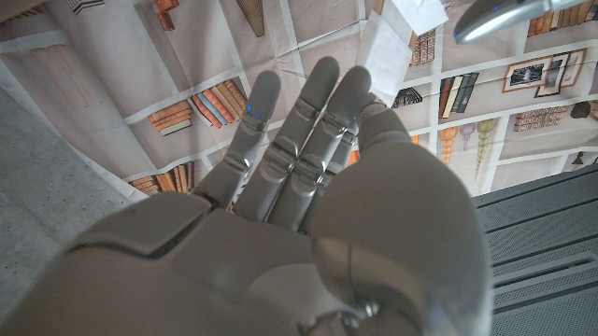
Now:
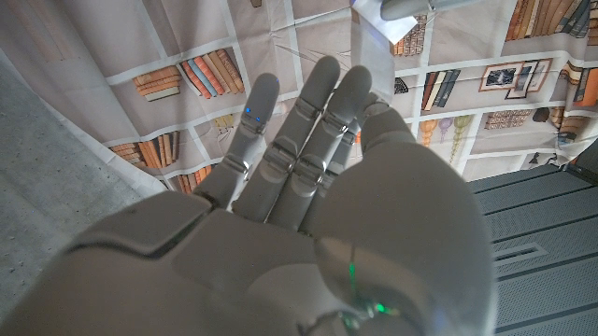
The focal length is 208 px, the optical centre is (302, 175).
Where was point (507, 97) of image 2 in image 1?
[537, 95]
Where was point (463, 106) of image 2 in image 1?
[486, 110]
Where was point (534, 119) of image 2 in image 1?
[573, 115]
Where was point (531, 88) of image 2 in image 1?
[564, 82]
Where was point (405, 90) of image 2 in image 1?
[419, 99]
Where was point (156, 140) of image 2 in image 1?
[172, 171]
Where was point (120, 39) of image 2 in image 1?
[135, 82]
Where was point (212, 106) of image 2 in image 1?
[223, 135]
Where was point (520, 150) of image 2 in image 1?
[560, 151]
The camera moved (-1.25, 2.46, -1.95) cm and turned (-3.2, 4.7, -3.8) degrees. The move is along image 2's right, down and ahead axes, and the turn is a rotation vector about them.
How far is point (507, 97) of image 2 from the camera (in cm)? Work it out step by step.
In image 1: (537, 95)
Lens distortion: small, but non-square pixels can throw off triangulation
Depth by eye ≈ 65.9 cm
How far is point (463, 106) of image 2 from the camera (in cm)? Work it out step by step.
In image 1: (486, 110)
Lens distortion: small
With the camera's turn undone = (486, 110) rotated by (3.2, -4.7, 3.8) degrees = (464, 113)
Parallax in y = 113 − 106 = 7 px, too small to triangulate
Depth by eye ≈ 66.8 cm
